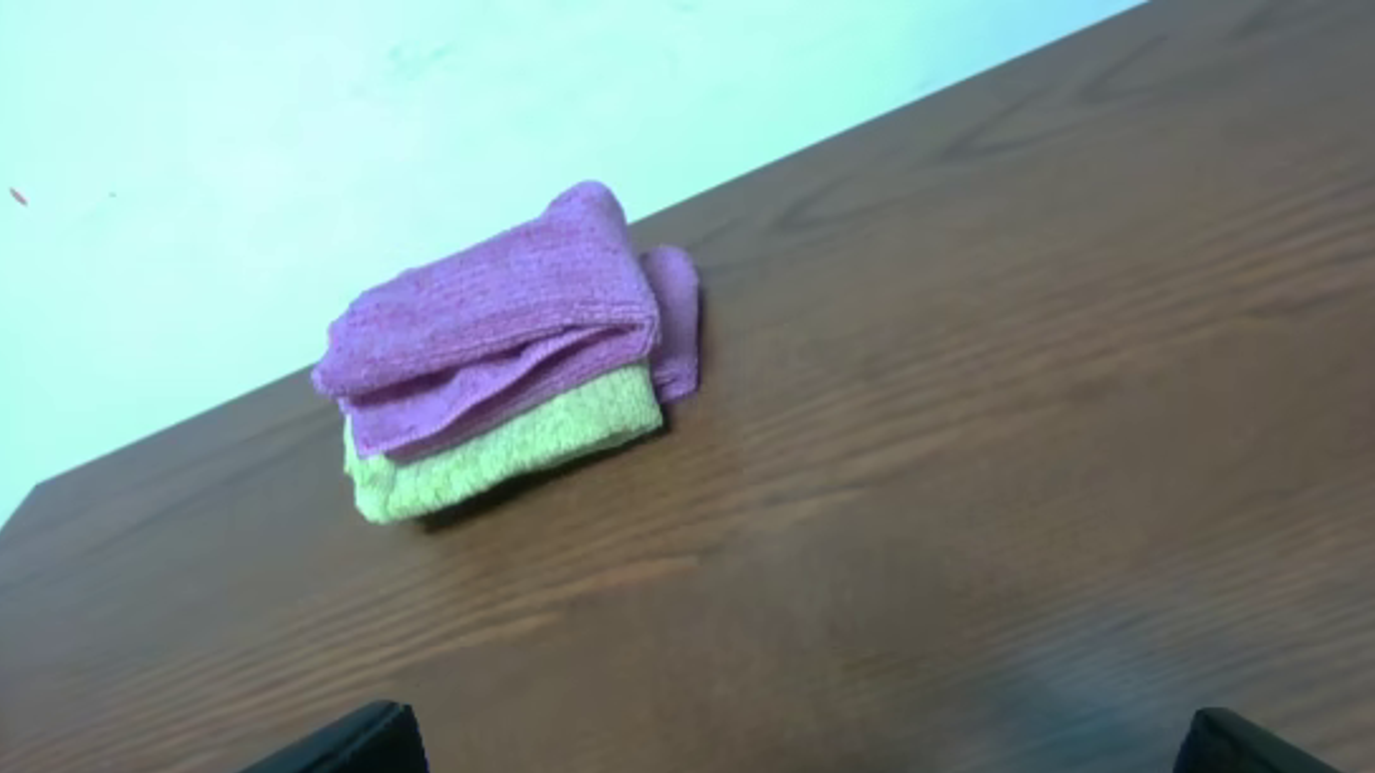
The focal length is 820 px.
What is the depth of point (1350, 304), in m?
0.311
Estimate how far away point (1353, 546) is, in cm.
24.2
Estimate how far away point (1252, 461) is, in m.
0.275
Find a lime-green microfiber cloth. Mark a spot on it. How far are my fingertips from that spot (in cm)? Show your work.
Where the fingertips would meet: at (782, 746), depth ≈ 9.5 cm
Lime-green microfiber cloth: at (600, 415), depth ≈ 37.7 cm
Forward = object depth - fingertip depth = 37.7 - 9.5 = 28.2 cm
Right of the fingertips ≈ -8.6 cm
Down from the fingertips ≈ -5.2 cm
Total distance = √(forward² + right² + down²) = √(28.2² + (-8.6)² + (-5.2)²) = 29.9 cm
